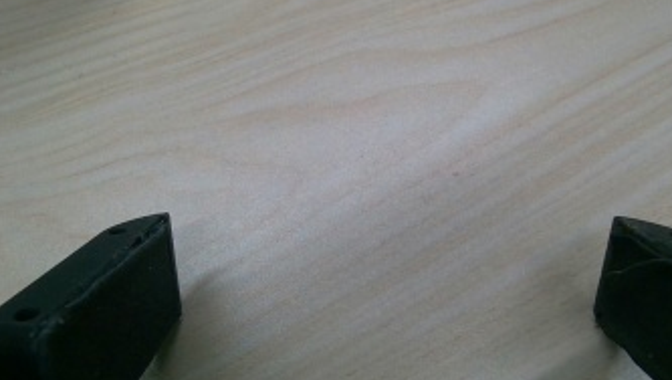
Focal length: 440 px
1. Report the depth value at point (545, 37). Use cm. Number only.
13.3
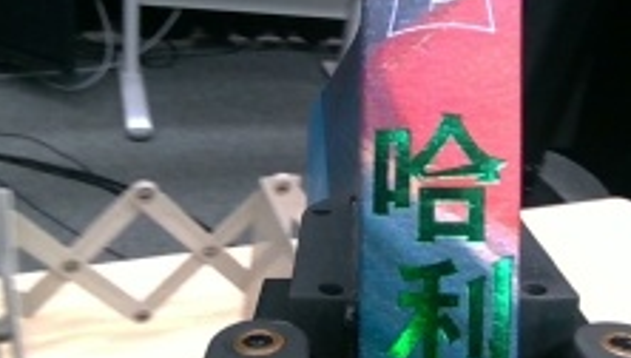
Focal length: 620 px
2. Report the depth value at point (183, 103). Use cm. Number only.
196.8
